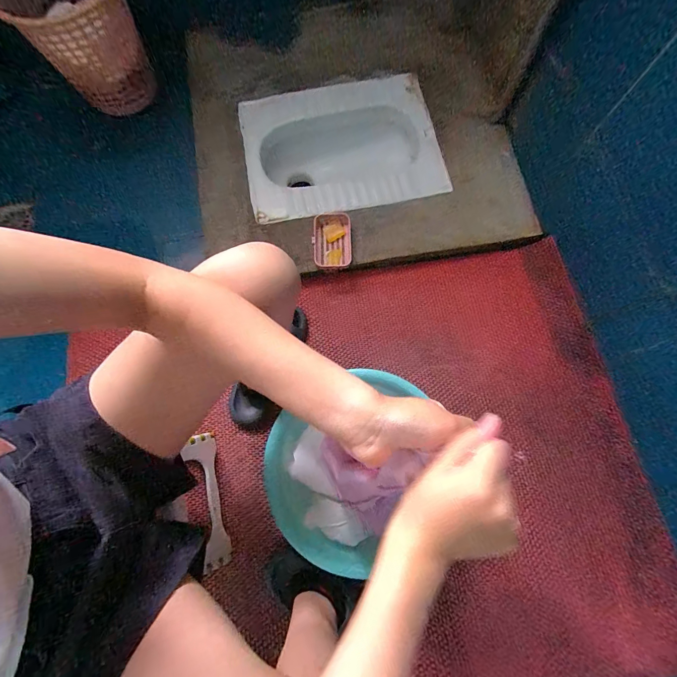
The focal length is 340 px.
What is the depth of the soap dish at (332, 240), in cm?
80.7
